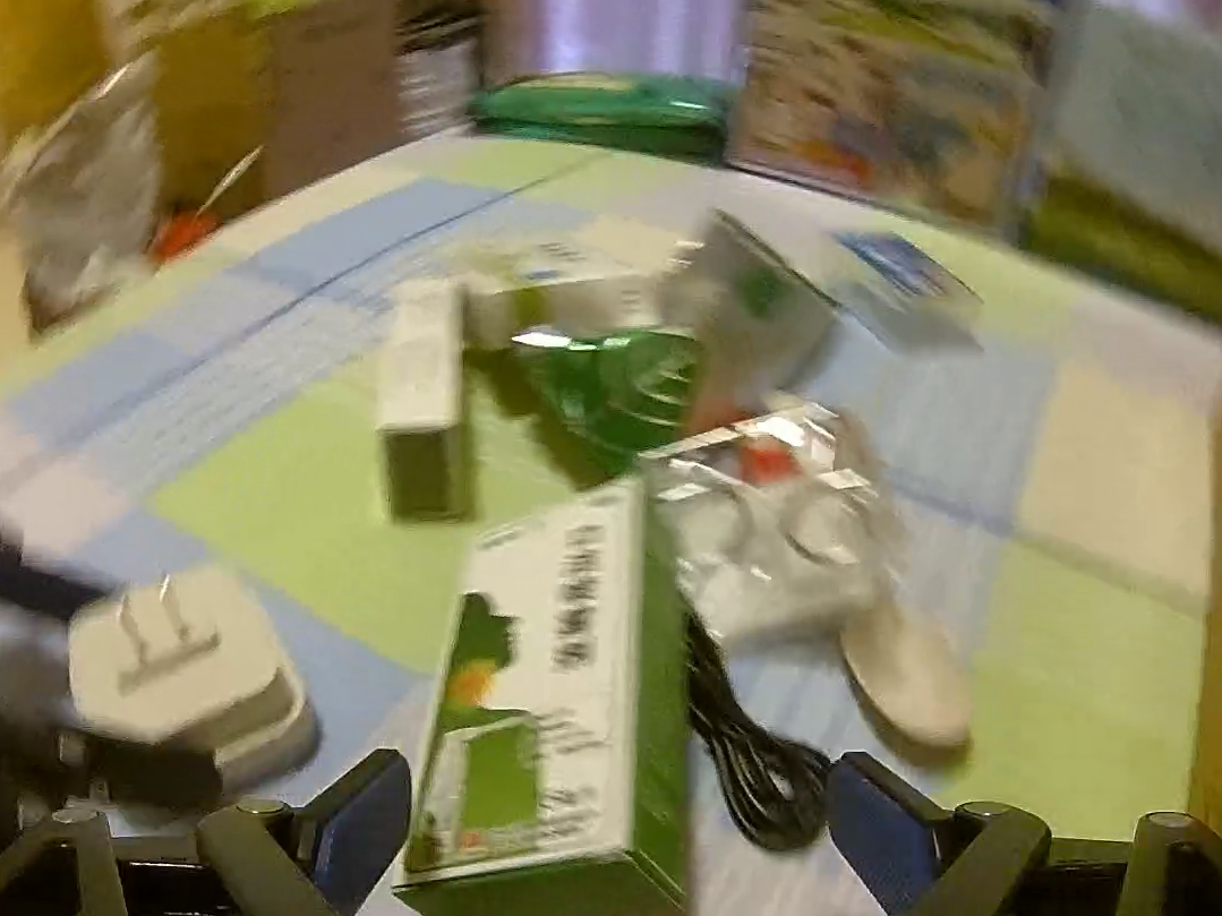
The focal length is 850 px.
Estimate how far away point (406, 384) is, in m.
0.289
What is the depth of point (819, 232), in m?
0.515
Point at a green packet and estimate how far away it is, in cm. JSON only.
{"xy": [549, 794], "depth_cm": 16.4}
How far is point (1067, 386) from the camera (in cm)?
39.2
